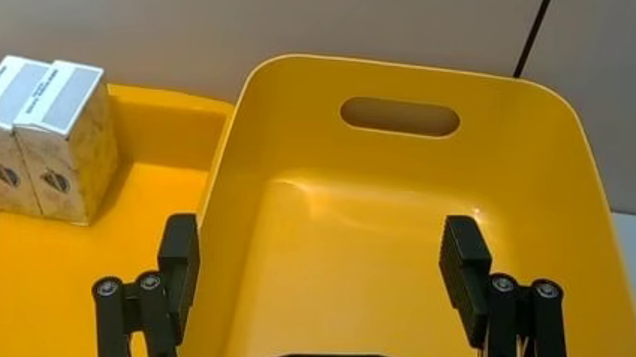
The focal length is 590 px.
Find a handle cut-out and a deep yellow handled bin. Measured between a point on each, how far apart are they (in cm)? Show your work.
Handle cut-out: at (367, 112), depth ≈ 41.1 cm
Deep yellow handled bin: at (347, 160), depth ≈ 43.4 cm
Gap in the image plane ≈ 3.7 cm
Depth gap = 43.4 - 41.1 = 2.3 cm
Distance = √(gap in the image plane² + depth gap²) = √(3.7² + 2.3²) = 4.4 cm
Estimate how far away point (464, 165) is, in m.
0.421
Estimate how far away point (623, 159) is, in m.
0.407
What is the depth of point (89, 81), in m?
0.376
